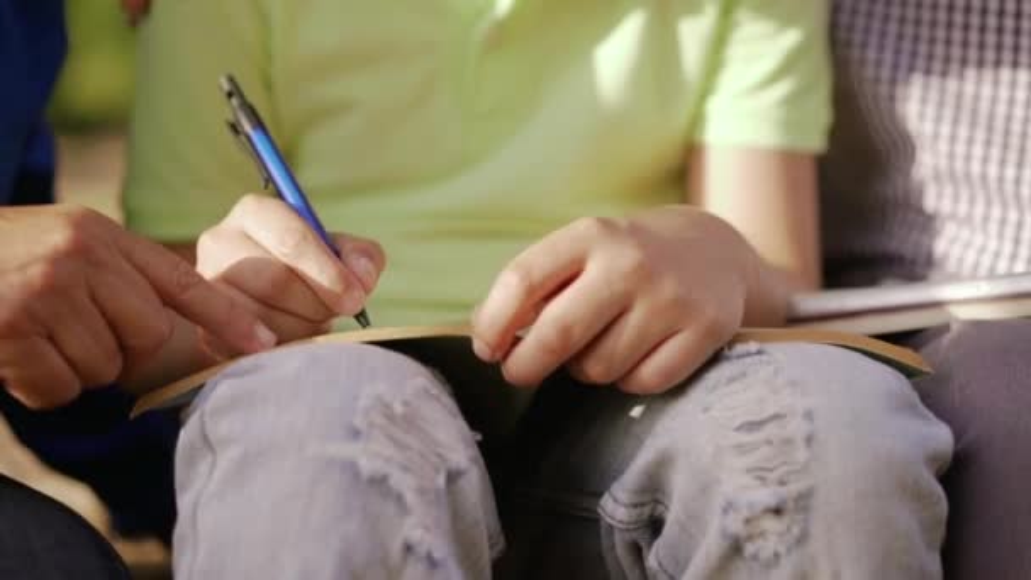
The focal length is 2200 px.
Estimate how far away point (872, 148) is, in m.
1.233
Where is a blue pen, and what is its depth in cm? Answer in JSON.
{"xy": [272, 163], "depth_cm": 98.4}
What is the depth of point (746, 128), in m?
1.124
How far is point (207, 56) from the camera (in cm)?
109.0
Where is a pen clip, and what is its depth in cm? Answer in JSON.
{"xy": [248, 151], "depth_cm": 103.8}
